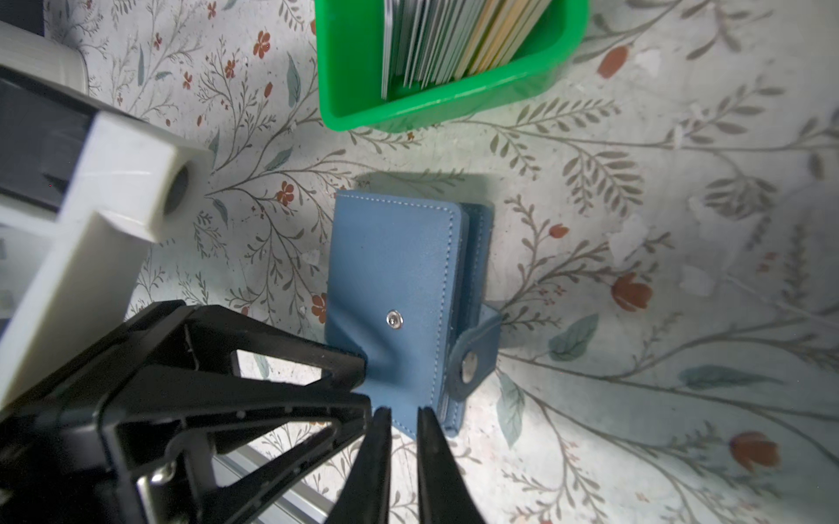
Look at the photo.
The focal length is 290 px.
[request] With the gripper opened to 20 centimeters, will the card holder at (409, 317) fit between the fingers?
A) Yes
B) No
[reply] A
